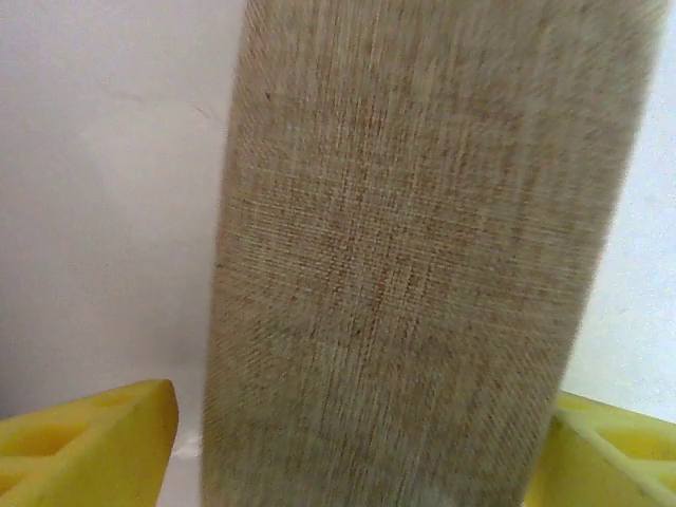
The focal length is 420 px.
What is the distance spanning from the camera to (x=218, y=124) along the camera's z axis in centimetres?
9.0

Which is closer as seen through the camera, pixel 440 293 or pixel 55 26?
pixel 440 293

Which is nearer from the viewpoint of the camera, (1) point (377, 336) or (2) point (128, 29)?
(1) point (377, 336)

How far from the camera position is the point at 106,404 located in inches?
3.12

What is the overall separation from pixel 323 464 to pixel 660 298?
0.082m

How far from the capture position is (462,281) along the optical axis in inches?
2.53

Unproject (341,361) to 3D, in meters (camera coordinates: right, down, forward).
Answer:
(0.001, 0.018, 0.070)

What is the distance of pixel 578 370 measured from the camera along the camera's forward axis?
0.097 m

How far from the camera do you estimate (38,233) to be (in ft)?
0.330

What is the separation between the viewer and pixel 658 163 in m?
0.086

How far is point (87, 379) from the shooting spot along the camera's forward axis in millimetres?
108

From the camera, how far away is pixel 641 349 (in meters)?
0.094

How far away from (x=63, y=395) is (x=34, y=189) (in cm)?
5.4

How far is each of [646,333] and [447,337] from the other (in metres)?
0.060

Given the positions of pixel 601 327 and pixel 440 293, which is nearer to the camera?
pixel 440 293

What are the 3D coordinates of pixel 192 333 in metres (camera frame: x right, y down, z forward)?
(-0.035, 0.020, 0.102)

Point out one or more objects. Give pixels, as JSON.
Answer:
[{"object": "tan woven pouch", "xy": [423, 264]}]
